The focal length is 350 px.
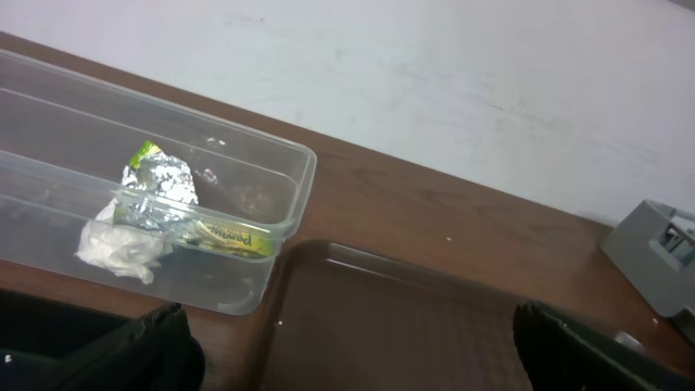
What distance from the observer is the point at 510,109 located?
57.5 cm

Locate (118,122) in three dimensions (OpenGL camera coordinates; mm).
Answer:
(-206, 66, -311)

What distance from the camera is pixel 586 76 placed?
54.6 cm

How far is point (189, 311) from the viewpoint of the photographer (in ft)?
0.85

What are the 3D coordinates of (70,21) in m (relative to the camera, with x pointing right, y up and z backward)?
(-0.424, 0.265, -0.527)

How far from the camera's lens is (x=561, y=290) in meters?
0.45

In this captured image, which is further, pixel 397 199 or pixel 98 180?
pixel 397 199

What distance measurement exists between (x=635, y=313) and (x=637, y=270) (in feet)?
0.30

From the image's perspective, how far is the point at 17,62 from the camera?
0.28 metres

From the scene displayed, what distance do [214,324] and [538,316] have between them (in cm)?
23.2

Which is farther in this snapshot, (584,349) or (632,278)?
(632,278)

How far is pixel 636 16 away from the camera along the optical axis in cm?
50.6

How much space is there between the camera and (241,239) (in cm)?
22.2

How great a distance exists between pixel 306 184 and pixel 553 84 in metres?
0.48

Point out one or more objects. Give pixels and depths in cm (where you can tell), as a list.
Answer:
- tub (285,206)
- wrapper (163,187): 30.6 cm
- white tissue (113,248): 25.1 cm

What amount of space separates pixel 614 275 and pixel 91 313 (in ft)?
2.09

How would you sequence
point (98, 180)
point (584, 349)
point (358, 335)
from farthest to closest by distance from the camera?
point (358, 335) > point (98, 180) > point (584, 349)

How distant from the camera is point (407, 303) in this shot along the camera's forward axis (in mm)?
336
